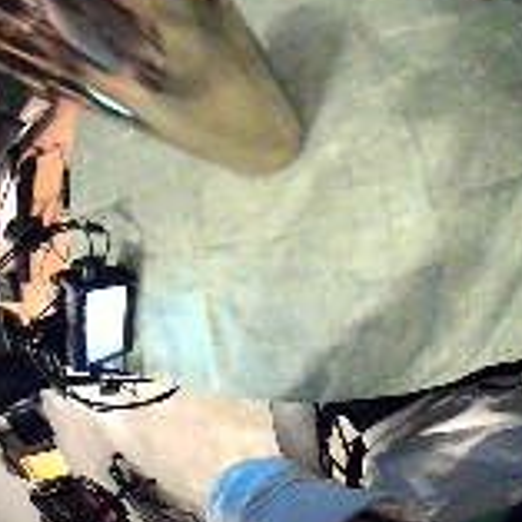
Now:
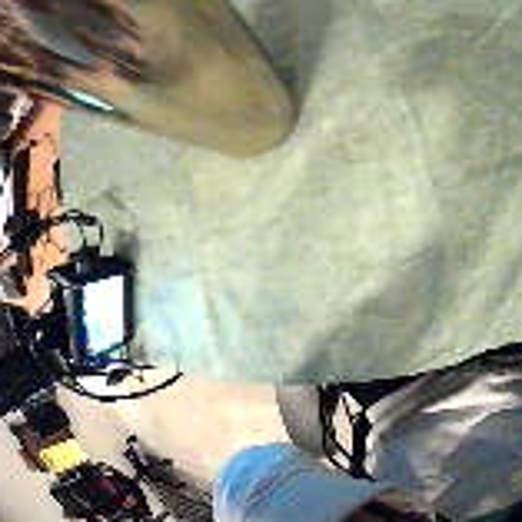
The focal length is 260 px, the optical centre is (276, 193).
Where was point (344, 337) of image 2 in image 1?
[343, 354]
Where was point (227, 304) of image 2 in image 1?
[229, 319]
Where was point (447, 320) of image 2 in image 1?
[445, 339]
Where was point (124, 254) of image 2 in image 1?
[128, 265]
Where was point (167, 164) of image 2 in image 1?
[178, 178]
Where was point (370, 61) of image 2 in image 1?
[375, 90]
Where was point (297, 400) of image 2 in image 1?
[293, 419]
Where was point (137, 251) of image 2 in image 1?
[142, 263]
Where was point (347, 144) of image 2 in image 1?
[351, 167]
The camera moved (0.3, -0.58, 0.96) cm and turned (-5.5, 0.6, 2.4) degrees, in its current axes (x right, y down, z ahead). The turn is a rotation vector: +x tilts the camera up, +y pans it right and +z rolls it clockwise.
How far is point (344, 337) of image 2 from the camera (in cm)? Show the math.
Match in image 1: (343, 354)
Lens distortion: too large to triangulate
Depth ≈ 19.4 cm
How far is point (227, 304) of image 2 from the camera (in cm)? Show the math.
Match in image 1: (229, 319)
Lens distortion: too large to triangulate
Depth ≈ 23.3 cm
